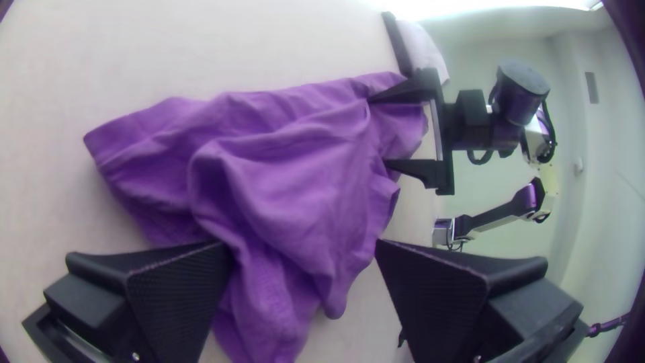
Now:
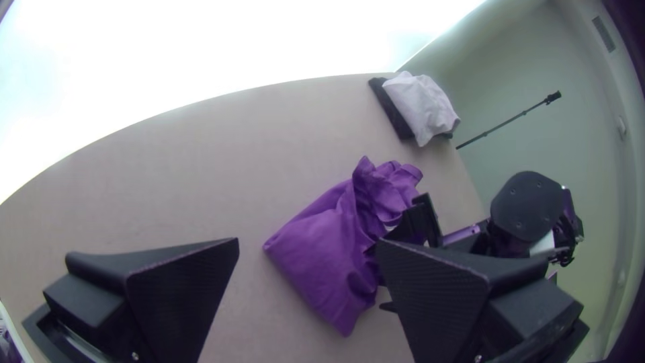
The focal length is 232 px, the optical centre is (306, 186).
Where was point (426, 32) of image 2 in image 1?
[431, 6]
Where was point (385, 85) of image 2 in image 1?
[399, 20]
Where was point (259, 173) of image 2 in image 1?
[295, 12]
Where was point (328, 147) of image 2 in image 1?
[354, 35]
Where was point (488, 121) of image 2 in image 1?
hidden
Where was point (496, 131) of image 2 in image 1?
hidden
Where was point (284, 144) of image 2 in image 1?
[320, 6]
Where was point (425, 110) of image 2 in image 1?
[426, 58]
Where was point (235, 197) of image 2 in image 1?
[266, 17]
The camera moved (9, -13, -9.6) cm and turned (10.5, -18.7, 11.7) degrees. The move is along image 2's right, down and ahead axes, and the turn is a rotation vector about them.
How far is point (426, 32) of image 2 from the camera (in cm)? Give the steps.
Same point in image 1: (431, 6)
Lens distortion: too large to triangulate
Depth by eye ≈ 71.6 cm
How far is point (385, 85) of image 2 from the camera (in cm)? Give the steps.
Same point in image 1: (399, 20)
Lens distortion: too large to triangulate
Depth by eye ≈ 50.5 cm
